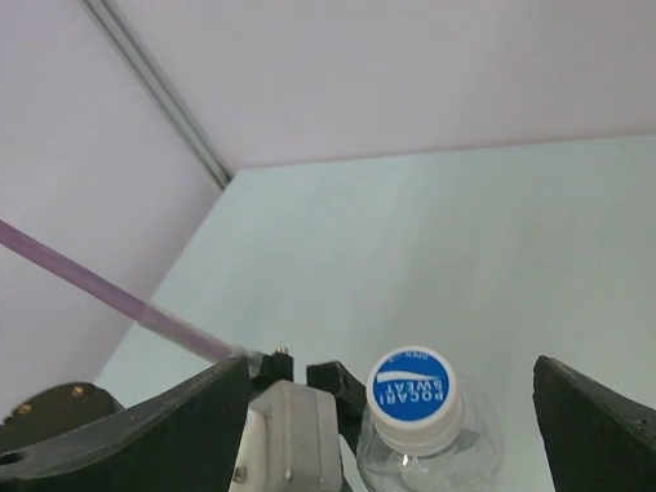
<question>How should the gripper move sideways to line up with the blue-topped cap located at [415, 400]: to the left or to the right?</question>
<answer>right</answer>
<question>With fingertips that can travel 120 mm in a straight line, would the gripper manage to reach the bottle? Yes or no?</question>
<answer>Yes.</answer>
